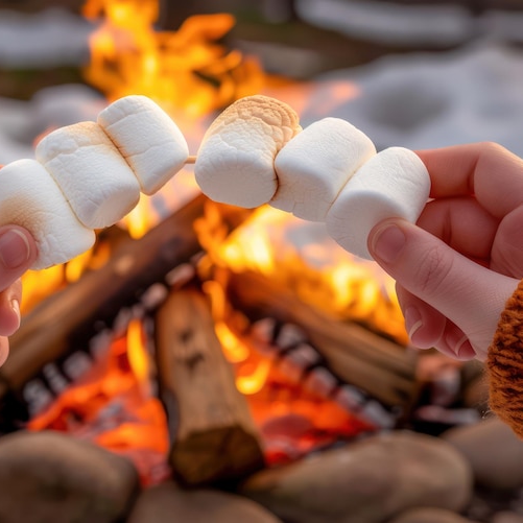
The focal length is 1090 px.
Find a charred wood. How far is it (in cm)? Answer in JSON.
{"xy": [201, 396], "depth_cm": 114.7}
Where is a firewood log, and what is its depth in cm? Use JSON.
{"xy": [333, 339], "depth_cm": 125.3}
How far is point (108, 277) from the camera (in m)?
1.272
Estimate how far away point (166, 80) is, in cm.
157.8
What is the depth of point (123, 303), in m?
1.272
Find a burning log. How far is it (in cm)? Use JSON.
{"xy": [80, 319], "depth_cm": 125.0}
